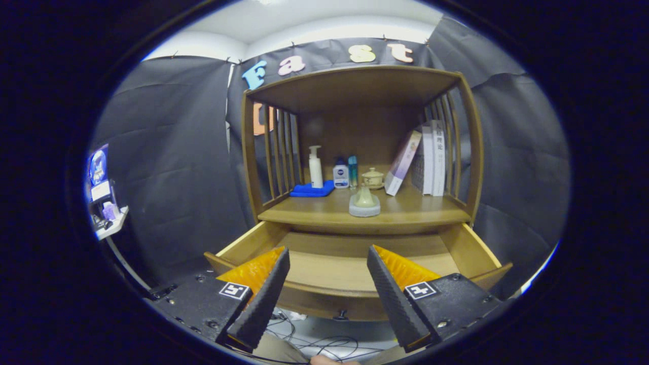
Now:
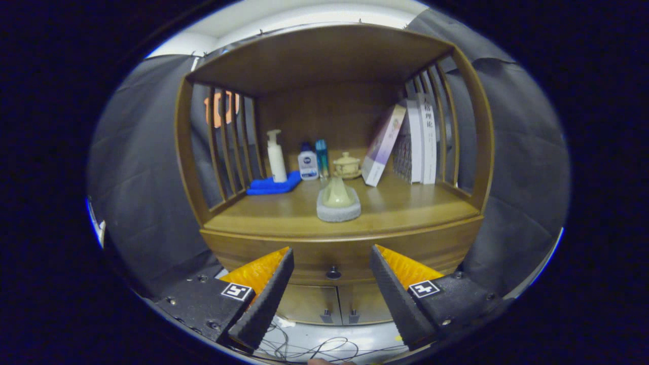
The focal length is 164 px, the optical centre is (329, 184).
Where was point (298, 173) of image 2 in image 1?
[332, 182]
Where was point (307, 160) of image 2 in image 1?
[340, 172]
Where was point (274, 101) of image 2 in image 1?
[314, 119]
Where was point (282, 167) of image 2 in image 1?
[319, 176]
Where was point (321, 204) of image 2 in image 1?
[352, 204]
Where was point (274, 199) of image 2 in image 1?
[312, 201]
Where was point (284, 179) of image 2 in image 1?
[321, 186]
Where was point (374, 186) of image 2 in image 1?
[393, 196]
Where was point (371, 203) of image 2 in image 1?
[390, 208]
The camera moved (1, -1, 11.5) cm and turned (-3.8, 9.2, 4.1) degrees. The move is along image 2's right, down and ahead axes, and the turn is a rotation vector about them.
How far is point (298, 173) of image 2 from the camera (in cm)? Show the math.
In image 1: (332, 182)
Lens distortion: small
Without the rotation = (332, 182) rotated by (3.8, -9.2, -4.1) degrees = (305, 172)
Disparity in x = 305 - 298 = 7 px, too small to triangulate
Depth ≈ 53.6 cm
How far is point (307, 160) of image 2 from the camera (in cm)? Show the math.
In image 1: (340, 172)
Lens distortion: small
Without the rotation = (340, 172) rotated by (3.8, -9.2, -4.1) degrees = (312, 161)
Disparity in x = 312 - 307 = 5 px, too small to triangulate
Depth ≈ 50.1 cm
